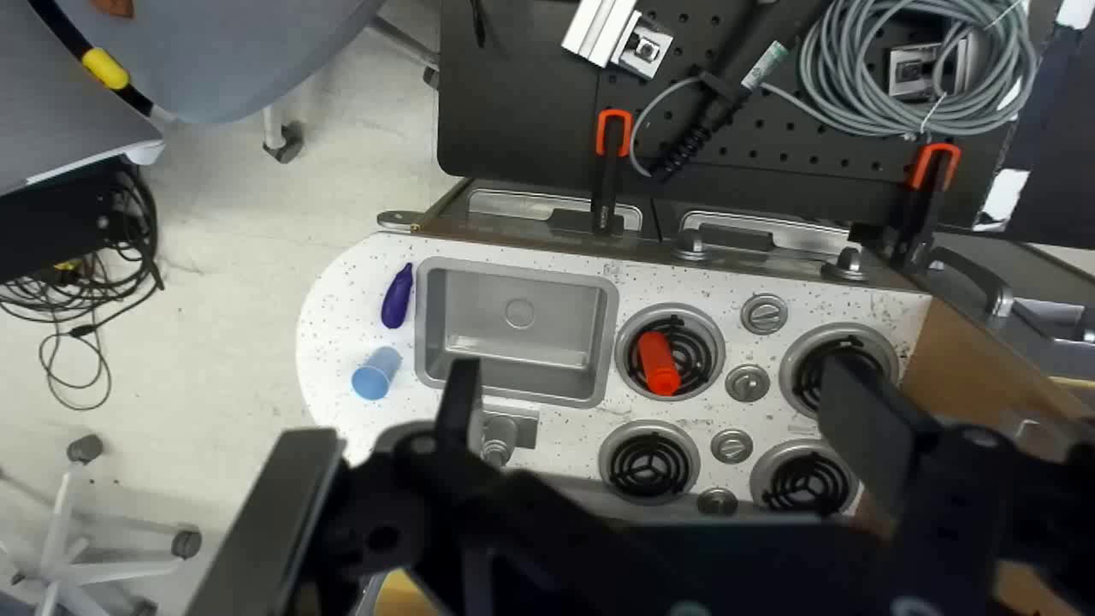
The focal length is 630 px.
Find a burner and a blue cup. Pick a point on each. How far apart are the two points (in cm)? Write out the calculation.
Burner: at (648, 452), depth: about 81.3 cm
Blue cup: at (374, 375), depth: about 76.5 cm
Difference across the image: about 35.7 cm
Depth difference = 81.3 - 76.5 = 4.8 cm
Total distance = sqrt(difference across the image^2 + depth difference^2) = sqrt(35.7^2 + 4.8^2) = 36.0 cm
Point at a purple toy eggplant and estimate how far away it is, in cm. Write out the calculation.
Position in the image: (393, 310)
Opposite edges: (390, 328), (403, 268)
Size in pixels = sqrt((403 - 390)^2 + (328 - 268)^2) = 61 px
True size: about 7.7 cm
Distance = focal length * true size / size in pixels = 630 * 7.7 / 61 = 79.5 cm
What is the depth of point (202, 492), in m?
1.743
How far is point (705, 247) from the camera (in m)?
0.787
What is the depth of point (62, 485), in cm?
171.3
